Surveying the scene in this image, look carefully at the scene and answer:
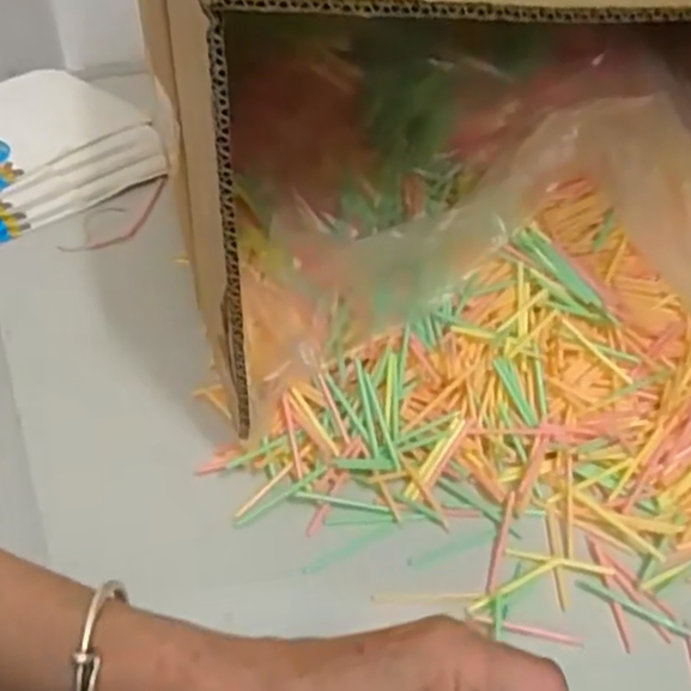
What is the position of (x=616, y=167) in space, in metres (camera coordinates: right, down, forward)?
(0.180, -0.118, 0.497)

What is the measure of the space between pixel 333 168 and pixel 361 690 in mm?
359

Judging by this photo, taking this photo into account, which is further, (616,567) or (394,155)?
(394,155)

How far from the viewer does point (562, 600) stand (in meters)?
0.43

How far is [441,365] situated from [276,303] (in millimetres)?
114

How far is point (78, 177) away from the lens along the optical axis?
2.177 feet

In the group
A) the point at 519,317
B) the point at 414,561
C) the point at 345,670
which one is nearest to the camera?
the point at 345,670

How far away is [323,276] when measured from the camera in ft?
1.60

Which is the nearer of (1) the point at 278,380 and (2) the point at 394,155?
(1) the point at 278,380

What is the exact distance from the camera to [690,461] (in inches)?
19.07

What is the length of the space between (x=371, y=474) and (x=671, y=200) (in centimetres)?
25.2

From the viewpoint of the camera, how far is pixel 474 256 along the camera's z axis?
0.45m

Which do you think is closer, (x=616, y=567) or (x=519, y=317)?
(x=616, y=567)

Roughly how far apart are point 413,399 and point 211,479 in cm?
13.7

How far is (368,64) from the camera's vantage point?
56.3cm

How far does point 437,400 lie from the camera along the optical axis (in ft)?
1.64

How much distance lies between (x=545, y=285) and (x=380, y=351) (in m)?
0.13

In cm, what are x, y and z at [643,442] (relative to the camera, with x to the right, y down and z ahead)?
(19.4, 6.2, 49.2)

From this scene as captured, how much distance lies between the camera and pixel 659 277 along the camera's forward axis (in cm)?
55.3

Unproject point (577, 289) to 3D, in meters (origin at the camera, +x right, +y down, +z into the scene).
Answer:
(0.164, -0.040, 0.533)

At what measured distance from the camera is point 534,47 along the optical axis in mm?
563

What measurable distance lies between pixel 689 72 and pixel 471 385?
0.29m

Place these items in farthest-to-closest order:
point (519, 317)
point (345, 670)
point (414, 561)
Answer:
point (519, 317)
point (414, 561)
point (345, 670)
